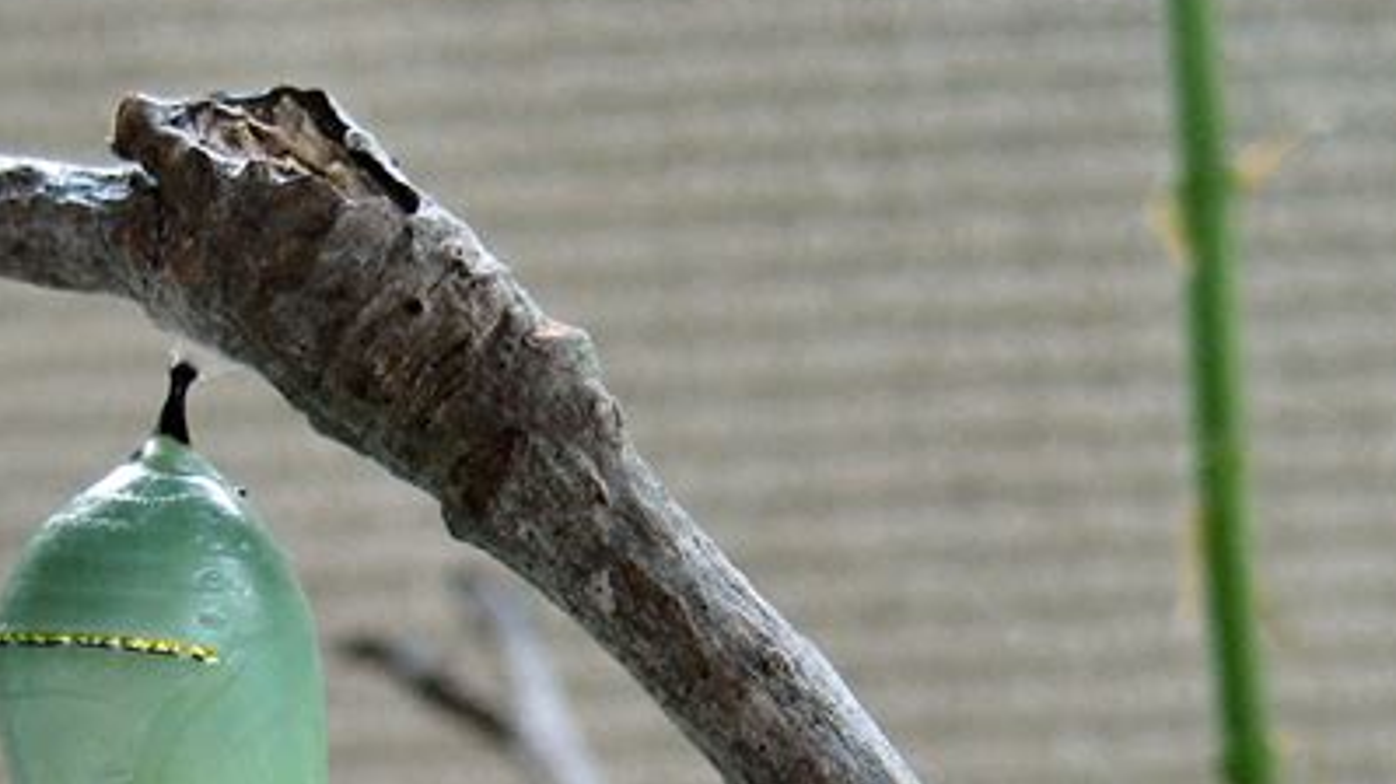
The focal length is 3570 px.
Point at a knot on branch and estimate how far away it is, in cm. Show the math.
Pixel: (264, 141)
Opposite edges: (117, 113), (418, 190)
Apparent size = √((418 − 117)² + (190 − 113)²) = 311 px
Real size ≈ 1.1 cm
Depth = focal length × real size ÷ apparent size = 3570 × 1.1 ÷ 311 = 12.6 cm
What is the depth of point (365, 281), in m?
0.120
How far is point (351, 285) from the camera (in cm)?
12.0
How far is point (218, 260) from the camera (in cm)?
12.1
